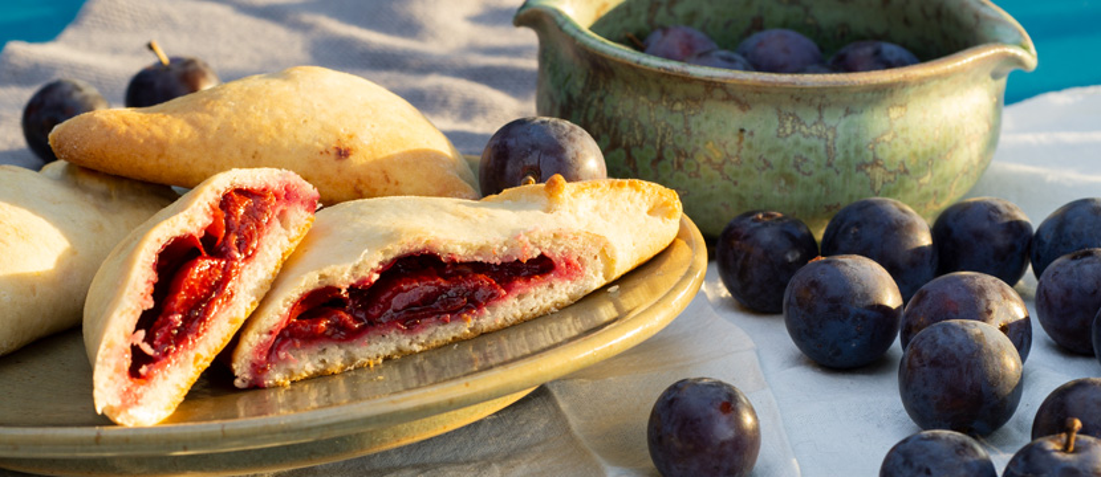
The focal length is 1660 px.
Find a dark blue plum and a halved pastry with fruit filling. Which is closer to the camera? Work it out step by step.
Dark blue plum: at (539, 154), depth ≈ 50.5 cm
Halved pastry with fruit filling: at (445, 272), depth ≈ 45.6 cm
Comparison: 45.6 < 50.5
Closer: halved pastry with fruit filling
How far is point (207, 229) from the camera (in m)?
0.438
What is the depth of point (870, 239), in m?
0.517
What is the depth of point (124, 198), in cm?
49.7
